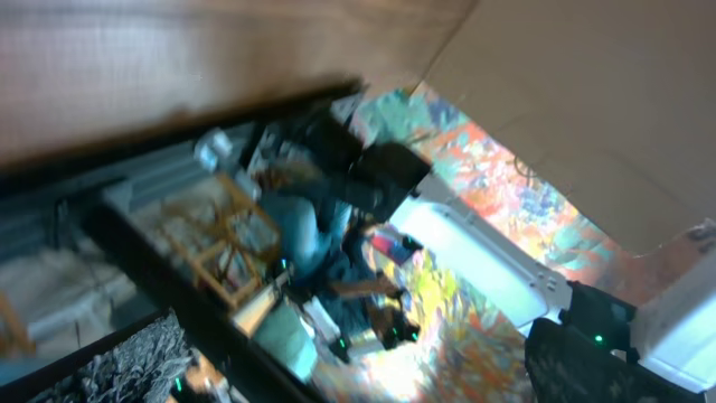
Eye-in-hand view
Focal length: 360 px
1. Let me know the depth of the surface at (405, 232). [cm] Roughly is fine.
Around 40cm.
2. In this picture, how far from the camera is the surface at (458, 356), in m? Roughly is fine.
Around 3.24m.
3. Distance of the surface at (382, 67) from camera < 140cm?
Yep.
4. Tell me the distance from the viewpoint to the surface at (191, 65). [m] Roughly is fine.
Around 0.24m.
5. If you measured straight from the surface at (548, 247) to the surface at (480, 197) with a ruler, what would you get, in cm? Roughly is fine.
Around 57cm.
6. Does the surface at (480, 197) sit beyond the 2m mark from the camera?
Yep.
